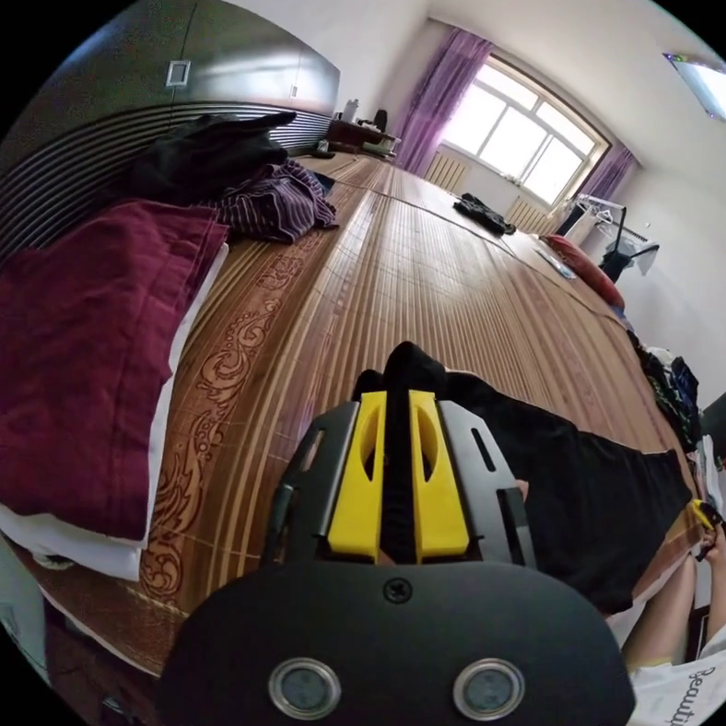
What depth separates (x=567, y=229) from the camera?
394.8cm

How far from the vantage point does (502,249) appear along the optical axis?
137.5 centimetres

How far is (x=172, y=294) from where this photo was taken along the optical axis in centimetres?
27.7

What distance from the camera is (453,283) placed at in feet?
2.669

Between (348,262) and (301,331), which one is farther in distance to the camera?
(348,262)

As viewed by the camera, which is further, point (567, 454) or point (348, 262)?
point (348, 262)

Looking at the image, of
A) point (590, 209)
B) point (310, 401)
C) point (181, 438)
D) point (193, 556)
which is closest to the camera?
point (193, 556)

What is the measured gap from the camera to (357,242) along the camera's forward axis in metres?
0.765

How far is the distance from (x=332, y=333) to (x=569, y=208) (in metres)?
6.399

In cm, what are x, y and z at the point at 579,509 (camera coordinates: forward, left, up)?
(35.6, -44.3, -29.1)

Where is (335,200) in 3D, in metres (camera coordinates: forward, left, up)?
(0.983, 0.126, 0.676)

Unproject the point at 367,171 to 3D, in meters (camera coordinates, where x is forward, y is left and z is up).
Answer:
(1.692, 0.007, 1.439)

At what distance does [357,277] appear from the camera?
63.9 cm

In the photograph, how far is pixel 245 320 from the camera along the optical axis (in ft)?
1.450

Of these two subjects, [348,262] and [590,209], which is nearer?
[348,262]

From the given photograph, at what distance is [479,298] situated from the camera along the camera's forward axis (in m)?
0.808

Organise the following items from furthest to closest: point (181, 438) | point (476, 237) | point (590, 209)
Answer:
point (590, 209) → point (476, 237) → point (181, 438)

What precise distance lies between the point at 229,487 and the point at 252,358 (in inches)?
7.89

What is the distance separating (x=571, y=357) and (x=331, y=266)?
93.3 centimetres

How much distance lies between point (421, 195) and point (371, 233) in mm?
1103

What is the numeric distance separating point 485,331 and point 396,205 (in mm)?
868

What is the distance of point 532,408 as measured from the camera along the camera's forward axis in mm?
484

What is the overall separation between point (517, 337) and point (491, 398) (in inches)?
15.54
